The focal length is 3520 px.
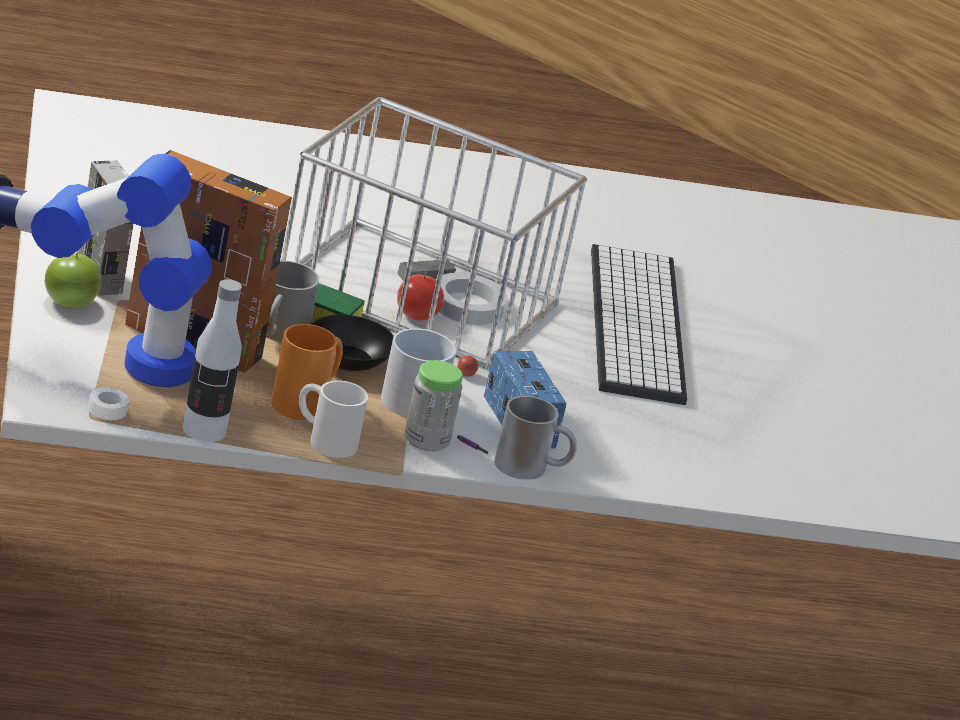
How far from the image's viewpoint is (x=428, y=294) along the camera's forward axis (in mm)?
5171

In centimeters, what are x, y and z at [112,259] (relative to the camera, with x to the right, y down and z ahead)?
(-52.9, -14.5, 506.8)

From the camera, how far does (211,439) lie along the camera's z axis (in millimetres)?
4803

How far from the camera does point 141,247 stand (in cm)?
496.7

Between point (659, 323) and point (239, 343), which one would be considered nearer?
point (239, 343)

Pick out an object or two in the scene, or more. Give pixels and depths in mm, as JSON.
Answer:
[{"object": "bottle", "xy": [215, 369], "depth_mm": 4746}, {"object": "mug", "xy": [336, 417], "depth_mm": 4800}]

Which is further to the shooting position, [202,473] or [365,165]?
[202,473]

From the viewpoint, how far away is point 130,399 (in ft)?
15.946

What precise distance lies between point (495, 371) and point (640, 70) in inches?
118.36

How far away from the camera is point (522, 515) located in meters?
6.370

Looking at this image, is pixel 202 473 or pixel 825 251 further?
pixel 202 473

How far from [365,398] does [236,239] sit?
29.5 centimetres

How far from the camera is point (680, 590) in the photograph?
625.5 centimetres

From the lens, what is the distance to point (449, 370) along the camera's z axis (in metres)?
4.866

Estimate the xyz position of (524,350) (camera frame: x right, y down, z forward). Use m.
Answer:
(0.066, -0.014, 5.193)

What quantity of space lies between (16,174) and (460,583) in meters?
1.535

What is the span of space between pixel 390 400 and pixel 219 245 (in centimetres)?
32.5

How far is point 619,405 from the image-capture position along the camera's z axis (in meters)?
5.107
